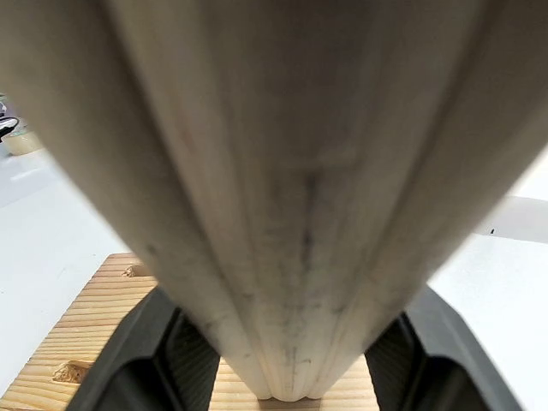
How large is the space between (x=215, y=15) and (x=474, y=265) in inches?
9.56

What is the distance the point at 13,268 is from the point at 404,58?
1.210ft

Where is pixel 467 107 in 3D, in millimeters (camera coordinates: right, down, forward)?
(20, -13, 29)

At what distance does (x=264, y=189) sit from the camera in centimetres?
3.4

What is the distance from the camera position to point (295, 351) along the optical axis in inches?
2.64

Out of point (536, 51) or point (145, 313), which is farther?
point (145, 313)

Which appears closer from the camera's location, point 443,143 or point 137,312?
point 443,143

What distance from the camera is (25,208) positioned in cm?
34.4

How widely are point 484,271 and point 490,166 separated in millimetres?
213

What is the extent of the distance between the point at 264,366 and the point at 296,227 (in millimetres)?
56

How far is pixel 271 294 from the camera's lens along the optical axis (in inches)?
1.99

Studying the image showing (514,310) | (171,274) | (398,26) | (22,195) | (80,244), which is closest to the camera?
(398,26)

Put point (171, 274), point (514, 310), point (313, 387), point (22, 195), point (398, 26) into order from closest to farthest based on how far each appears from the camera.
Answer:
point (398, 26), point (171, 274), point (313, 387), point (514, 310), point (22, 195)

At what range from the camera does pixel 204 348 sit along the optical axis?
0.222 feet

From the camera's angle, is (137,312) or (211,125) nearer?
(211,125)

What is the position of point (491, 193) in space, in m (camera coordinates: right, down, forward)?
(0.028, -0.004, 0.036)

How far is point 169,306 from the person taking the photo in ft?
0.203

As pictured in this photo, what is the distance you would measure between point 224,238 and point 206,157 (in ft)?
0.046

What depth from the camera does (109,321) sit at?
0.503ft

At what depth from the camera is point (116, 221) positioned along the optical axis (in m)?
0.042

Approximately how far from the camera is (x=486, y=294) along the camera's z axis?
0.601 ft

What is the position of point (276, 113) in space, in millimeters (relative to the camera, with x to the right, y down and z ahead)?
(-1, -12, 29)

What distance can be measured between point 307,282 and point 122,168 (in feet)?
0.111
